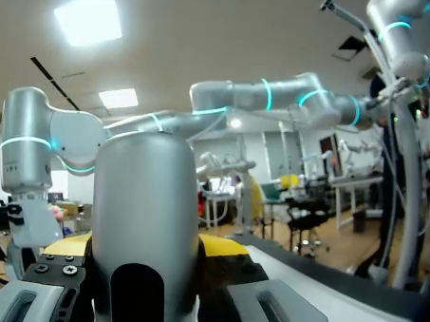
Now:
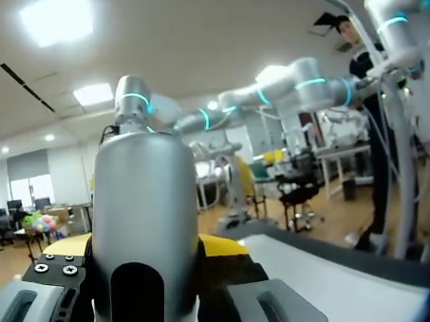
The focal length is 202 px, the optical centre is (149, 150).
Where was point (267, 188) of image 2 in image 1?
[277, 212]
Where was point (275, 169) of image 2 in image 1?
[289, 193]
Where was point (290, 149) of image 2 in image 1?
[307, 176]
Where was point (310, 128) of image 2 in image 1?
[330, 156]
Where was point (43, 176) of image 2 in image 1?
[60, 171]
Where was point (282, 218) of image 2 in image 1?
[287, 243]
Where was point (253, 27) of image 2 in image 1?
[279, 46]
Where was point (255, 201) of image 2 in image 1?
[263, 223]
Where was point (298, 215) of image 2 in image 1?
[304, 242]
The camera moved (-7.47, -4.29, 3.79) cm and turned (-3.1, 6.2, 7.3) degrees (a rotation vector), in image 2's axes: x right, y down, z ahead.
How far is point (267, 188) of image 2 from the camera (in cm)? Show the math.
Match in image 1: (277, 212)
Lens distortion: too large to triangulate
Depth by eye ≈ 333.2 cm
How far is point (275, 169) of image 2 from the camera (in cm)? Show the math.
Match in image 1: (289, 193)
Lens distortion: too large to triangulate
Depth by eye ≈ 397.5 cm
